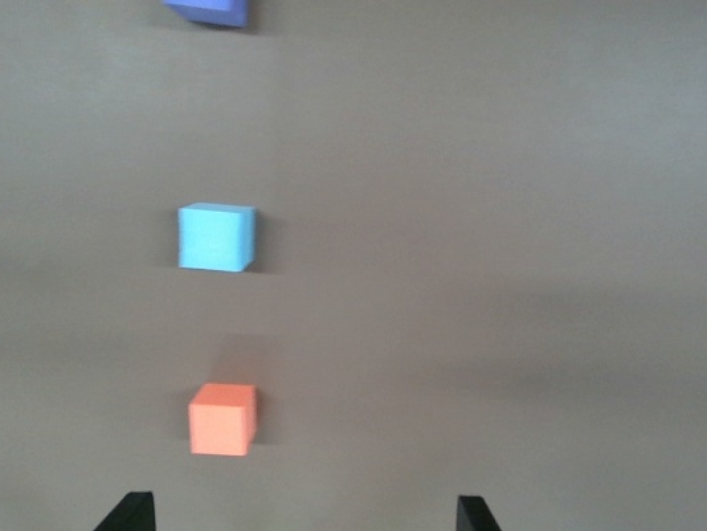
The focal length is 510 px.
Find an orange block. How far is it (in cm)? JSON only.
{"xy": [223, 409], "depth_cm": 57.4}
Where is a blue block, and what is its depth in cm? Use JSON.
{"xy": [216, 232], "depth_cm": 50.8}
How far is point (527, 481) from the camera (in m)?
0.660
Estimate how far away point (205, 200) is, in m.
0.559
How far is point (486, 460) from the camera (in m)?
0.652
